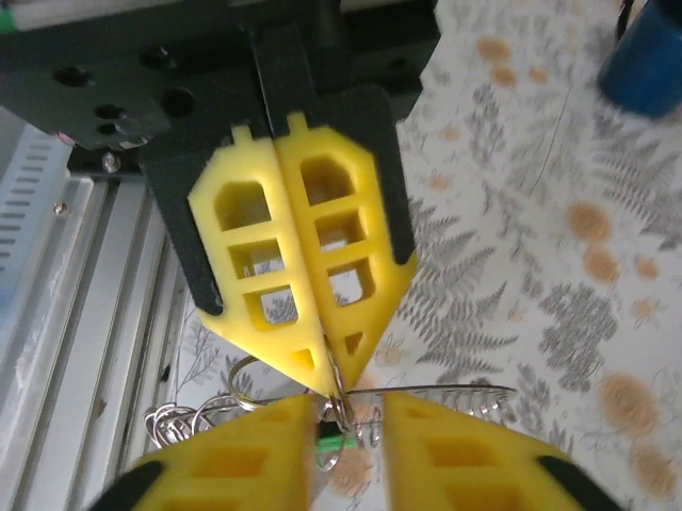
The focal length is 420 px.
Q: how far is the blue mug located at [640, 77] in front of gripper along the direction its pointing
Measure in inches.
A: 13.5
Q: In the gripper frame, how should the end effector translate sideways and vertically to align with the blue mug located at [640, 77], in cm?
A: right by 27.7 and up by 6.0
